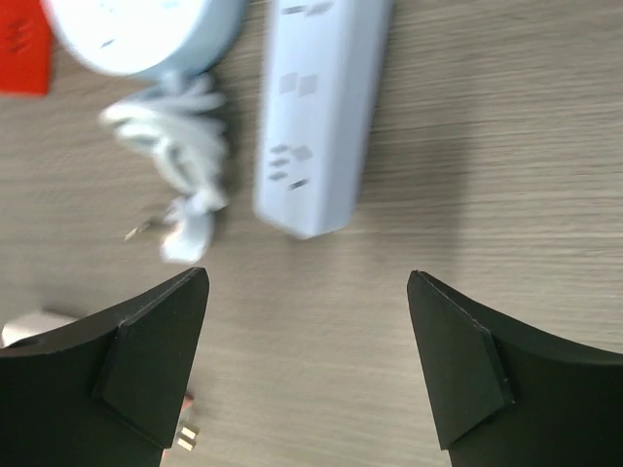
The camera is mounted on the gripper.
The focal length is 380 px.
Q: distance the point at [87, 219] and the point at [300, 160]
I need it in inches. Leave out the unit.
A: 7.5
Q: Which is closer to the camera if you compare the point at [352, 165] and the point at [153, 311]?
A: point at [153, 311]
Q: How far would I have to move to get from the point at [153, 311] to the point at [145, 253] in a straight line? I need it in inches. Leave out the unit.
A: 6.9
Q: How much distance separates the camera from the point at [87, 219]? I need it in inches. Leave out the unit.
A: 10.6
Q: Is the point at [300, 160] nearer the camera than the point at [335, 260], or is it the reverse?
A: point at [300, 160]
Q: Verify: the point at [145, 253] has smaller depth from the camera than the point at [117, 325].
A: no
